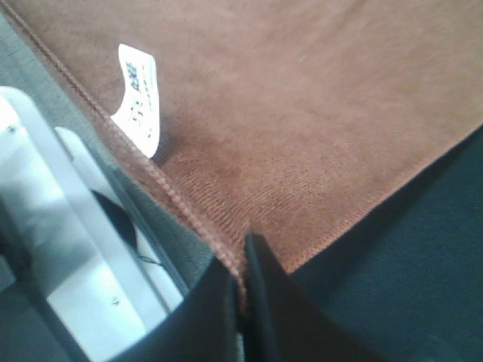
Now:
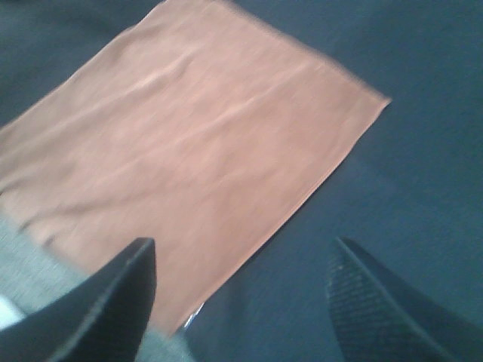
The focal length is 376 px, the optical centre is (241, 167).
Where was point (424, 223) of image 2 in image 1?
out of view
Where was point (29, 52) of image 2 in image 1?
out of view
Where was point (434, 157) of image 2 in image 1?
out of view
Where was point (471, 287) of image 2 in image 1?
out of view
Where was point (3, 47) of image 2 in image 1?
out of view
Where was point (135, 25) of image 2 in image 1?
out of view
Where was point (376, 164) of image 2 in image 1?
out of view
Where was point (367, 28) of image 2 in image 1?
out of view
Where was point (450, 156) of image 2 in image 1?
out of view
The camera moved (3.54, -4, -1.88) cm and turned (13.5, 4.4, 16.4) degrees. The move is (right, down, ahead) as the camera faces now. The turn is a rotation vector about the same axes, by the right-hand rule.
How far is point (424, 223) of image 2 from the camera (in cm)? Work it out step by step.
In image 1: out of view, so can't triangulate
Depth ~ 36.0 cm
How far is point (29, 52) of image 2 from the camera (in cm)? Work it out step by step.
In image 1: out of view, so can't triangulate
Depth ~ 42.3 cm
